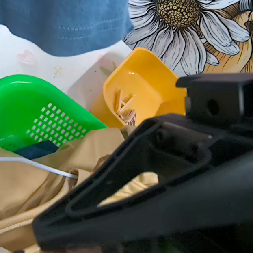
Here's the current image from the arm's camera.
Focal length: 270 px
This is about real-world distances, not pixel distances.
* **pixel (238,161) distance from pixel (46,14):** 12.1cm
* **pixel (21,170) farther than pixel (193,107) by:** 13.8cm
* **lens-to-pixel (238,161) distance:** 9.4cm
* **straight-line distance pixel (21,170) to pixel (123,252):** 20.8cm
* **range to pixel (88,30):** 16.0cm
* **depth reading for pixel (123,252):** 9.3cm
